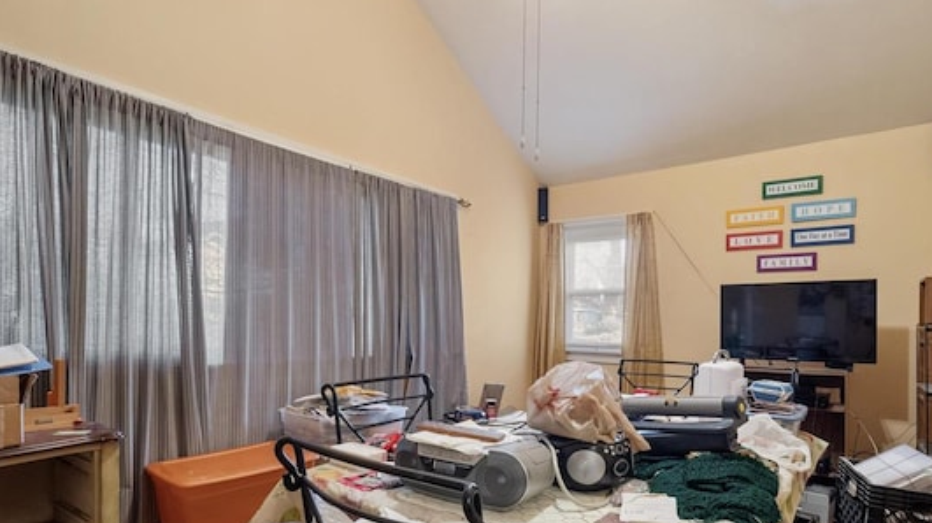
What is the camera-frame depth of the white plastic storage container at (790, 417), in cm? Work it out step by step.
Opposite edges: (768, 411), (807, 411)
True size across the line of sight ≈ 15.1 cm
Size in the image = 807 - 768 = 39 px
Focal length ≈ 500 px
Distance from the camera = focal length × true size / size in the image = 500 × 15.1 / 39 = 193.6 cm
